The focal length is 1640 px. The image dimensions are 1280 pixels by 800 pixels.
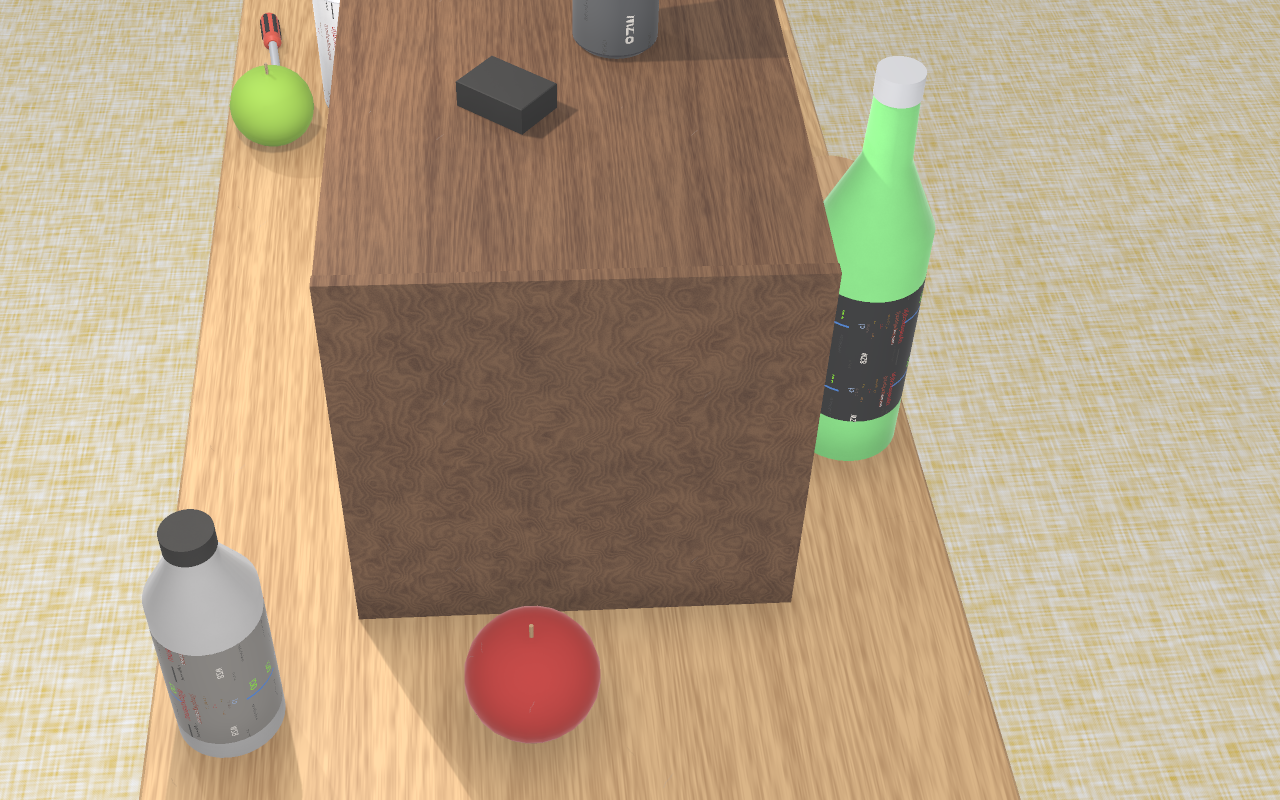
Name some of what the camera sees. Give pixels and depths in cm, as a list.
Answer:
- screwdriver (271, 35): 149.1 cm
- bottle (877, 270): 103.7 cm

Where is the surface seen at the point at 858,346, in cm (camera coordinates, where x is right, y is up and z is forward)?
(14.4, 3.5, 108.4)

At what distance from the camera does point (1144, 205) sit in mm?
2494

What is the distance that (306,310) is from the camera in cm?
125.6

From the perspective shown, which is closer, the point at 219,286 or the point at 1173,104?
the point at 219,286

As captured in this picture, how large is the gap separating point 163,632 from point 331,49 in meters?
0.64

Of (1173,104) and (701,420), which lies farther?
(1173,104)

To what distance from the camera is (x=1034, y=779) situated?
1777mm

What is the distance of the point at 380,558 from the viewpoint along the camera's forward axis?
101.0 cm

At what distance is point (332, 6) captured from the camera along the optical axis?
1349 millimetres

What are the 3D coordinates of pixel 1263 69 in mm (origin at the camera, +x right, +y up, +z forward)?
(1050, 557, 2766)

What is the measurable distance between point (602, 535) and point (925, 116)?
1.78 m

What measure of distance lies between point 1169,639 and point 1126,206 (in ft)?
2.69

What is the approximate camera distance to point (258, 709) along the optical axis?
0.96 metres

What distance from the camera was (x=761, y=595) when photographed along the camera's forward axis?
1064mm

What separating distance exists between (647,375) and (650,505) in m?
0.11

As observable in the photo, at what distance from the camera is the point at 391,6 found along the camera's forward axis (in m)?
1.04

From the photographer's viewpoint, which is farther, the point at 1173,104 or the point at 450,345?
the point at 1173,104
